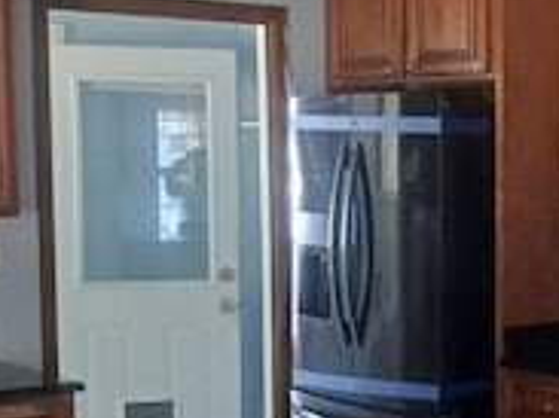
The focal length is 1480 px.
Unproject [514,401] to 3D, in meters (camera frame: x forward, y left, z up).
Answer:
(4.25, -0.68, -0.56)

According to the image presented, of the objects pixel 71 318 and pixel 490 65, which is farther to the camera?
pixel 71 318

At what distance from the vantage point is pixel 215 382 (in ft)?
20.1

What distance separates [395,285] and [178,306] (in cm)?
191

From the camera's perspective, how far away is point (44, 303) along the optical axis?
4.47 m

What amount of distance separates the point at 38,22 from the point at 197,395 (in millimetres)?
2105

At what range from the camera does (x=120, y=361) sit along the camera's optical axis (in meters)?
6.04

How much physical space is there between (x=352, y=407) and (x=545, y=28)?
1.28m

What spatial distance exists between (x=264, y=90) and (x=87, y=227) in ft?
4.52

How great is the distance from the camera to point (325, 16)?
495cm

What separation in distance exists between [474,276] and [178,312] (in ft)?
6.69

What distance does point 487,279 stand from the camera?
433 cm

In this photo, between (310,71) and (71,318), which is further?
(71,318)

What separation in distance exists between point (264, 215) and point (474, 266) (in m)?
0.91

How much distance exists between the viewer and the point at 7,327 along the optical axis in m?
4.42

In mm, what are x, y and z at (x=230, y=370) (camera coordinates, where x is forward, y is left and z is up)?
(6158, 197, -665)

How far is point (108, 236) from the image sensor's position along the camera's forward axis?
606 centimetres

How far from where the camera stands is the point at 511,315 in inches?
171

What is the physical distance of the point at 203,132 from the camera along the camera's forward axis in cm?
611

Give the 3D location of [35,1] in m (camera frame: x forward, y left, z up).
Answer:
(4.46, 0.69, 0.59)

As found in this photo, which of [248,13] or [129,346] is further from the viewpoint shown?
[129,346]
